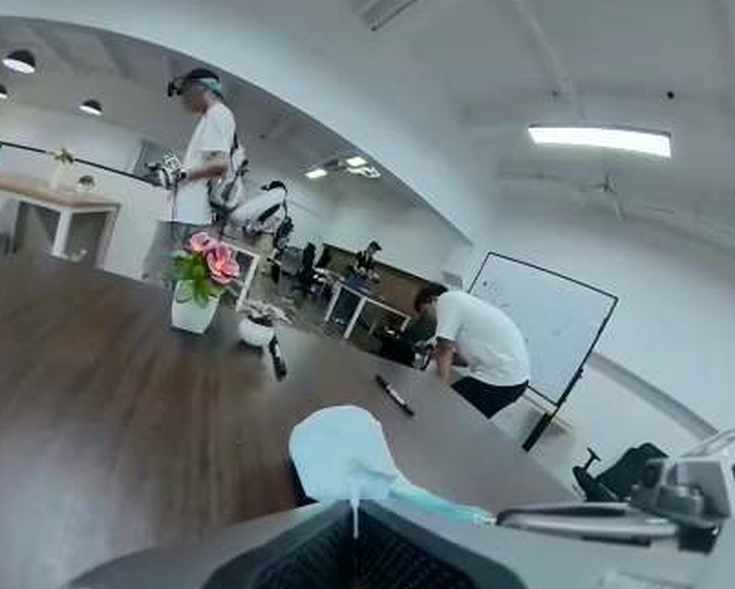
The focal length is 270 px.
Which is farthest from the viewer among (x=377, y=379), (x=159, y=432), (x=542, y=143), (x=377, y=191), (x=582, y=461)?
(x=377, y=191)

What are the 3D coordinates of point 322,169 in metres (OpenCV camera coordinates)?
(-0.818, -2.425, 5.239)

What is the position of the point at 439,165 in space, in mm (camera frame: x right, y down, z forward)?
(830, -1510, 3166)

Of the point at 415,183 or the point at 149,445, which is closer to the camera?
the point at 149,445

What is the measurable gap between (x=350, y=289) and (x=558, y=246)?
2.688 meters

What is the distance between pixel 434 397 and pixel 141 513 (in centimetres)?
65.3

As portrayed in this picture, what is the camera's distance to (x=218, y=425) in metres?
0.227

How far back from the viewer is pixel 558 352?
68.77 inches

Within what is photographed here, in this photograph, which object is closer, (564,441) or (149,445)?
(149,445)

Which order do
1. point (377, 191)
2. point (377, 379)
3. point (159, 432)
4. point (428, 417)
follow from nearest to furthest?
point (159, 432)
point (428, 417)
point (377, 379)
point (377, 191)

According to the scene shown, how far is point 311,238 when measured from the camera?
558.6cm

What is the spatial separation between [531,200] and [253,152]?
14.548 ft

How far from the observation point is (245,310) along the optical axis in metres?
0.444

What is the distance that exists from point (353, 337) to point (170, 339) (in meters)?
3.642

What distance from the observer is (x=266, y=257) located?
2940 mm

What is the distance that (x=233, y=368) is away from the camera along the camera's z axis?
1.135 ft

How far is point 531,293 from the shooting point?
6.789 feet

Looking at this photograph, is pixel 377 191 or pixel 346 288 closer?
pixel 346 288

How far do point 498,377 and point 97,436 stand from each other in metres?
1.510

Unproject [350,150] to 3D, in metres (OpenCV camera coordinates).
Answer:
(-0.164, -1.517, 2.862)

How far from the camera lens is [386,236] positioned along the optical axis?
5.044 meters

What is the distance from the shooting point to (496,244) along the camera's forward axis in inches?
138.77

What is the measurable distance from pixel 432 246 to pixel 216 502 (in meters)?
4.340
